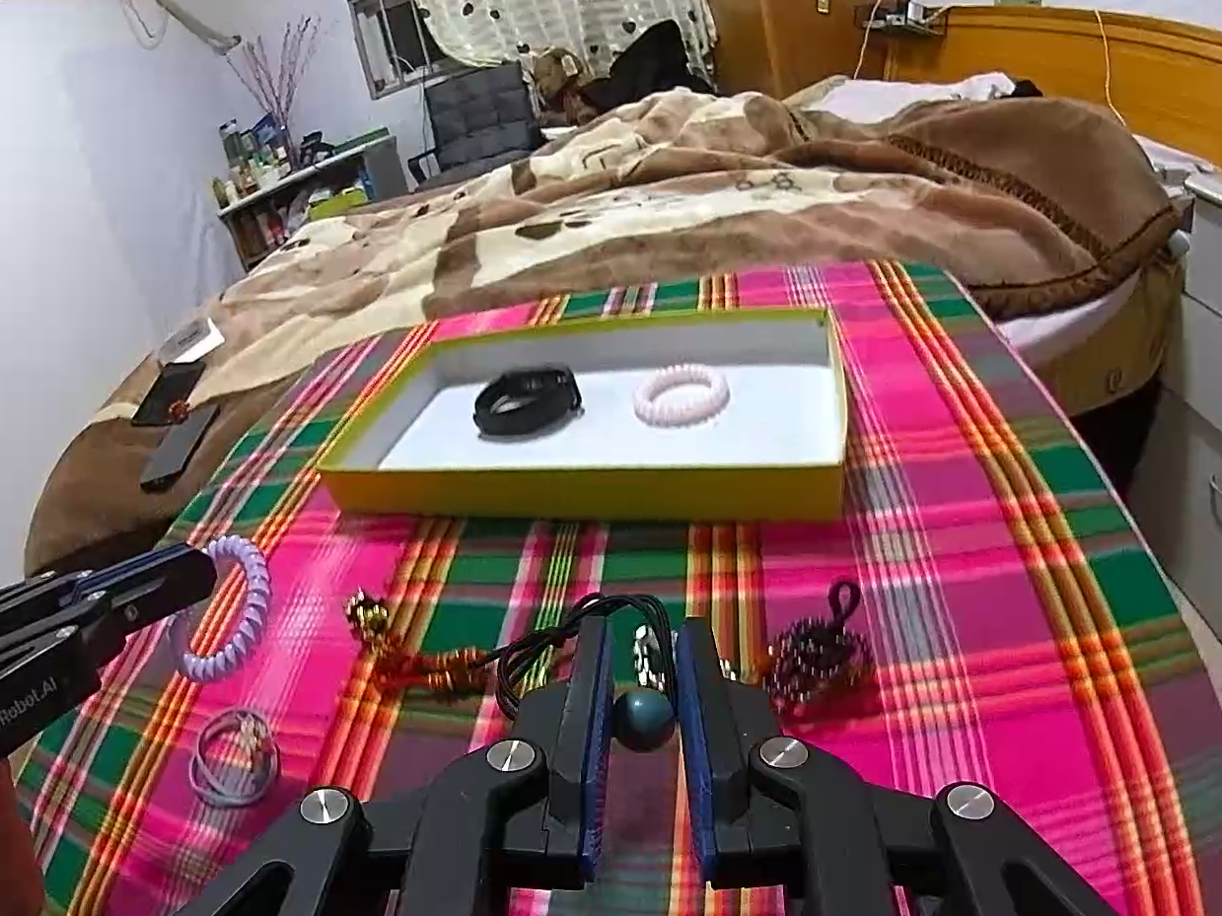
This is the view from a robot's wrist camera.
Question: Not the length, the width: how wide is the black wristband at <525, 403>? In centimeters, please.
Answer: About 6.4 centimeters

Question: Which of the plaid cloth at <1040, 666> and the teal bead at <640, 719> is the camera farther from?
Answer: The plaid cloth

